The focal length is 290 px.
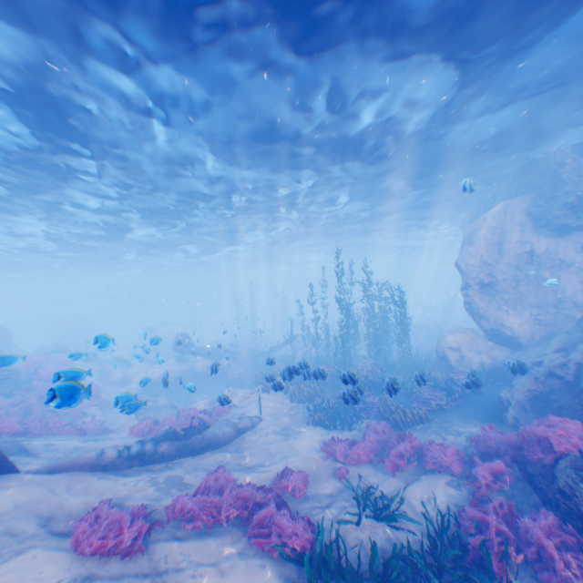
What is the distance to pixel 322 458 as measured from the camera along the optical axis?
10.1m

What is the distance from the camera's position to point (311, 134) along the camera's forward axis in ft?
41.8

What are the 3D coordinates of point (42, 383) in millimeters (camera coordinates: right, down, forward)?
(-13955, 5179, 16328)

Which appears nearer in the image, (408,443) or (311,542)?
(311,542)

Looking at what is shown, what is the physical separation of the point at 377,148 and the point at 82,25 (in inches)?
461

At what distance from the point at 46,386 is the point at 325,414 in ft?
51.2

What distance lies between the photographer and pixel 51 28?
739cm

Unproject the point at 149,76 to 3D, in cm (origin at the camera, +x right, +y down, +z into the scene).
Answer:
(-442, -669, 909)

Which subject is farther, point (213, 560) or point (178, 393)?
point (178, 393)

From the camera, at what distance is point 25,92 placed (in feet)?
30.9

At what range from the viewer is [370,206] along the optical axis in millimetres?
23125

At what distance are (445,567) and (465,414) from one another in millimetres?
7017

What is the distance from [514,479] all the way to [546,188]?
1544 centimetres

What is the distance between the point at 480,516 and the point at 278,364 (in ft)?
54.6

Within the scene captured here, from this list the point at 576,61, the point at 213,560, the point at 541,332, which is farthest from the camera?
the point at 541,332

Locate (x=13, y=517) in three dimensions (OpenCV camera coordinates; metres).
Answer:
(-5.66, 4.60, 5.93)

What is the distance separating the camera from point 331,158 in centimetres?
1495

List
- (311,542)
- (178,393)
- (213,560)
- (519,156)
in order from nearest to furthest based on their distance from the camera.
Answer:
1. (213,560)
2. (311,542)
3. (519,156)
4. (178,393)

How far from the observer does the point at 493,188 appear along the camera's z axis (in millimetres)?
20000

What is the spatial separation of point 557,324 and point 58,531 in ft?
63.9

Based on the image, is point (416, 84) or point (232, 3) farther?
point (416, 84)

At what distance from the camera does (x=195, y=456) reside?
1040cm

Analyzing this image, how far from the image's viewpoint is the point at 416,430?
10977 millimetres
